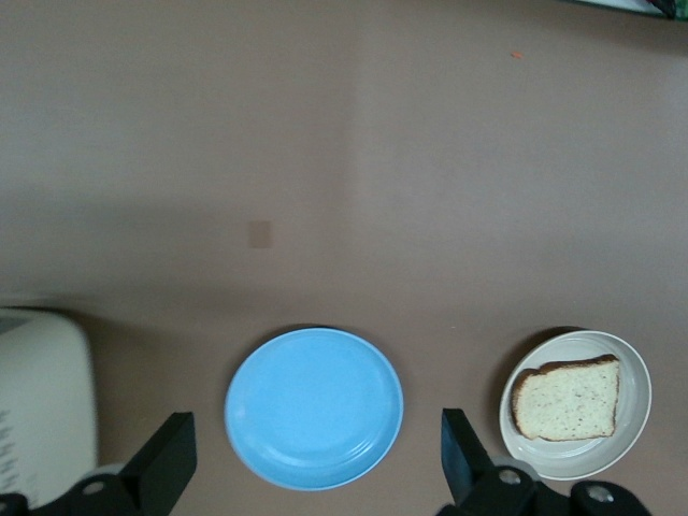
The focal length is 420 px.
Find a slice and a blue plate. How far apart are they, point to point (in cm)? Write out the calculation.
Slice: at (562, 400), depth ≈ 50.9 cm
Blue plate: at (314, 405), depth ≈ 48.6 cm
Offset in the image plane ≈ 30.4 cm
Depth offset = 50.9 - 48.6 = 2.3 cm
Distance = √(offset in the image plane² + depth offset²) = √(30.4² + 2.3²) = 30.5 cm
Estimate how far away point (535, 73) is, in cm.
45.8
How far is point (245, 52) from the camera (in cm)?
42.1
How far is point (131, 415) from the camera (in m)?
0.468
